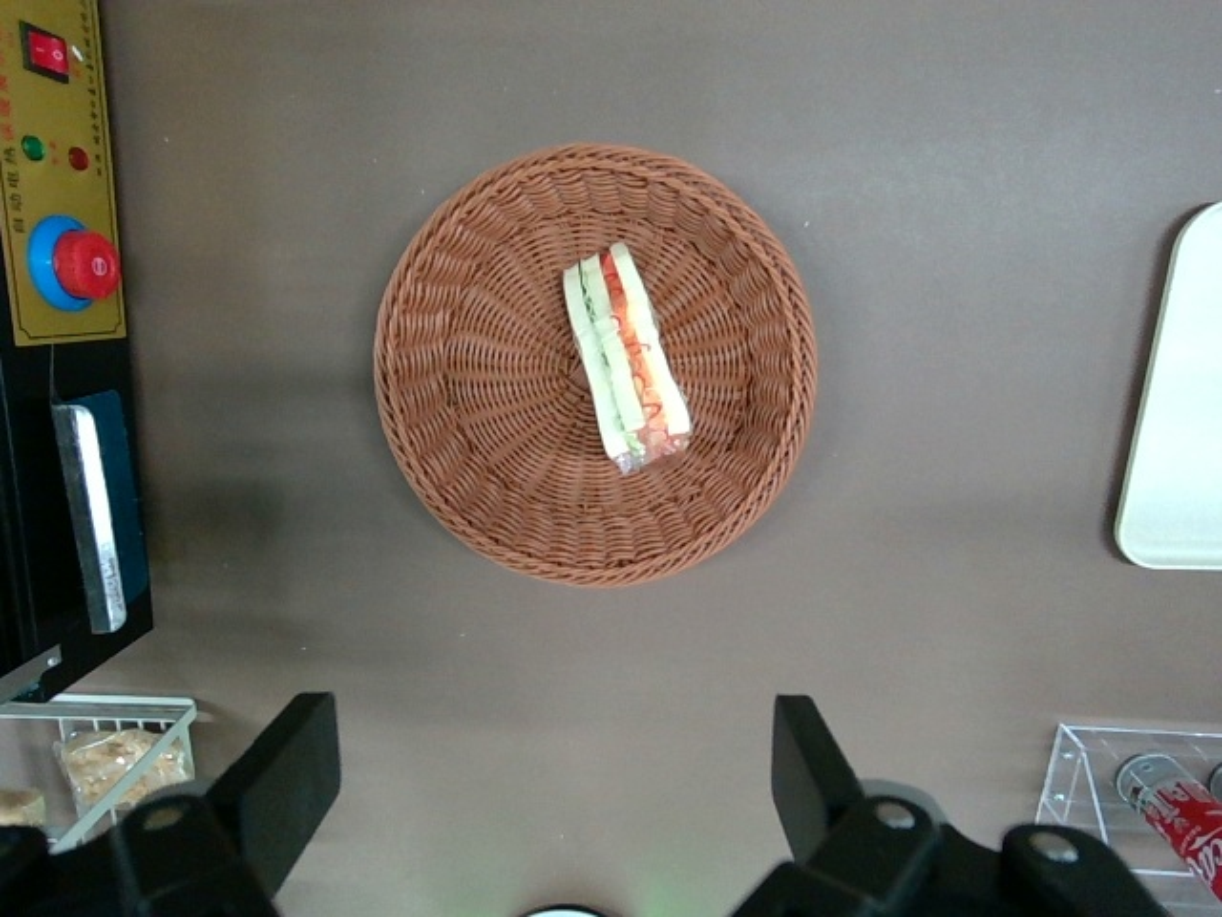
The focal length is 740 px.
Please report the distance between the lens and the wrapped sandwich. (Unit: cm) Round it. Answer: 42
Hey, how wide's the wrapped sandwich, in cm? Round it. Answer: 5
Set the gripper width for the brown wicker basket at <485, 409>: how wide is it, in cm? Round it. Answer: 29
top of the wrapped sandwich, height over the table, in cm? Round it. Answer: 12
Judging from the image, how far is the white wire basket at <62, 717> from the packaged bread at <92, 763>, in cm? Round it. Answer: 5
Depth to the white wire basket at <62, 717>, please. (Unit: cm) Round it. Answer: 61
